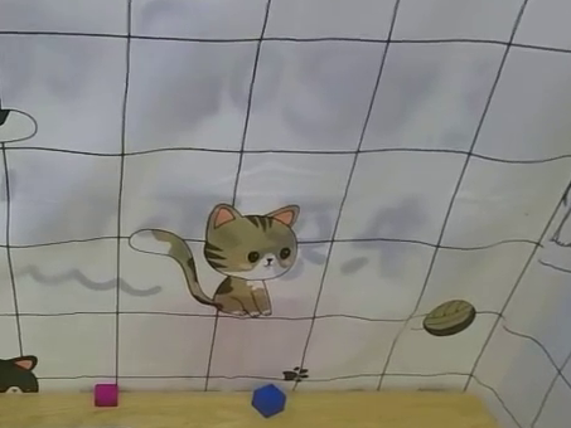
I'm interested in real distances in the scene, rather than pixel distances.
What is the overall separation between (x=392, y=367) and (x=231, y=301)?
0.27 meters

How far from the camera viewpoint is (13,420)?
2.196 feet

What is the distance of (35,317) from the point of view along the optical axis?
0.65m

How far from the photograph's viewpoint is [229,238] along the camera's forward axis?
65.3 cm

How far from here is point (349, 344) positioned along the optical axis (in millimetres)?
790

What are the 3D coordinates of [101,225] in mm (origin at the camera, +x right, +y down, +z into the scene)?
(-192, 12, 609)

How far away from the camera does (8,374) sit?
68.7 centimetres

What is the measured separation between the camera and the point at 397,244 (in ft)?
2.36

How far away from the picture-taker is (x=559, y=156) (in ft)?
2.24

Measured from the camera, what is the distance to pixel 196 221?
63.2cm

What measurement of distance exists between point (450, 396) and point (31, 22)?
28.65 inches

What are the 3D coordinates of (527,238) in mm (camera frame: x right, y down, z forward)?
(260, 32, 743)

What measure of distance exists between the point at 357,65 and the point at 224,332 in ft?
1.21

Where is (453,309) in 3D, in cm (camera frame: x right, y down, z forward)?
(20.1, 13.4, 80.3)

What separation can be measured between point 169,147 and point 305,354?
0.36 m

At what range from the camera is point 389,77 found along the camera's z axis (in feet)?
1.99
